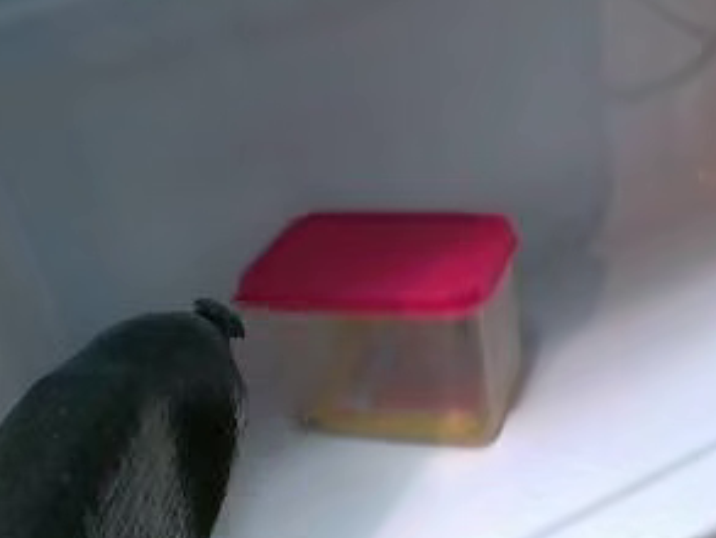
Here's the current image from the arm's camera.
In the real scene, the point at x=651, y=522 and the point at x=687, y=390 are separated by 3 inches, point to point.
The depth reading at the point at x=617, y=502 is 13 inches.
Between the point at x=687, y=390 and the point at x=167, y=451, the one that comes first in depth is the point at x=167, y=451.
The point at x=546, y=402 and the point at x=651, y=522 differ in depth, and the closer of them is the point at x=651, y=522.
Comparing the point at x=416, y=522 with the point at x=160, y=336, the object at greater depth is the point at x=416, y=522.
